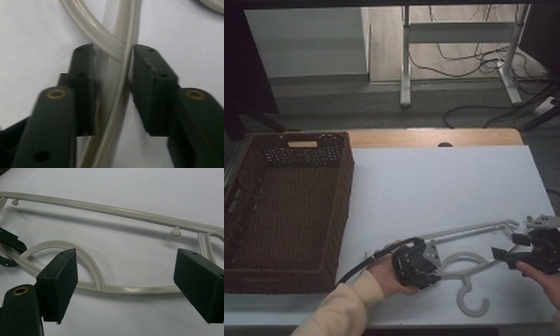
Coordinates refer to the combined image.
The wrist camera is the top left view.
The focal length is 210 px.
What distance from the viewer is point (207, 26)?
12.0 centimetres

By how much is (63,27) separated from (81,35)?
0.01m

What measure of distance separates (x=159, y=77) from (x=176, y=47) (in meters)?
0.05

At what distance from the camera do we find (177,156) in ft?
0.24

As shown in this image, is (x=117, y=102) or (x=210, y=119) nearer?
(x=210, y=119)

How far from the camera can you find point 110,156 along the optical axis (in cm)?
9.8

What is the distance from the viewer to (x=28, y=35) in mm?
112

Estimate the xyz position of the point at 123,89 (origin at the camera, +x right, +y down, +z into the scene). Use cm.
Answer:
(0.5, 0.3, 10.2)

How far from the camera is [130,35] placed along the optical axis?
0.10 m

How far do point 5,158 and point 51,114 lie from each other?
0.02 metres

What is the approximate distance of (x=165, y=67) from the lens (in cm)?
8.3

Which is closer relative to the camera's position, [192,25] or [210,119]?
[210,119]

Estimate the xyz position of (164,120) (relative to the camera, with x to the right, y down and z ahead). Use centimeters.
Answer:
(2.0, 1.4, 8.2)

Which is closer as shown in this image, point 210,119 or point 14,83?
point 210,119

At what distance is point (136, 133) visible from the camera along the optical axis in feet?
0.34

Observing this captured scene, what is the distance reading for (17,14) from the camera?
4.49 inches

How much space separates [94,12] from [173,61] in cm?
5.1
